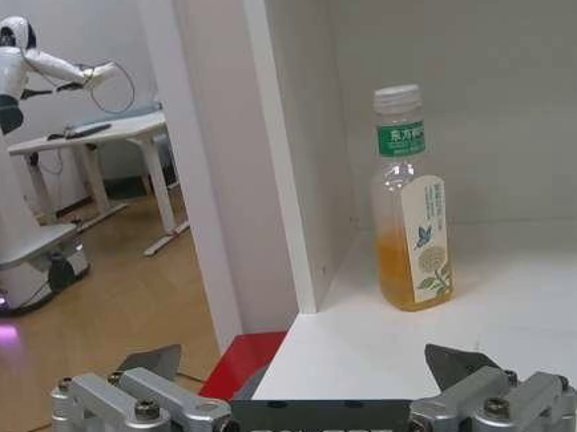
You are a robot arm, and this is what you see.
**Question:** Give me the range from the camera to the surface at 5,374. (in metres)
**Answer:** About 2.026 m

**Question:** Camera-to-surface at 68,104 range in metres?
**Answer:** About 4.120 m

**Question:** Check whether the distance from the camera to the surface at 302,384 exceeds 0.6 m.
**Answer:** Nope

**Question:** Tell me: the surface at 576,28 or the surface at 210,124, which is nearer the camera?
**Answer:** The surface at 576,28

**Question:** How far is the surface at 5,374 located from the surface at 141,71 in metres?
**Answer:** About 3.741 m

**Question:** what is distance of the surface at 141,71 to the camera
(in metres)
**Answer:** About 5.140 m

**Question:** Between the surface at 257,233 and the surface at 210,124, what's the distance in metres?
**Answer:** About 0.175 m

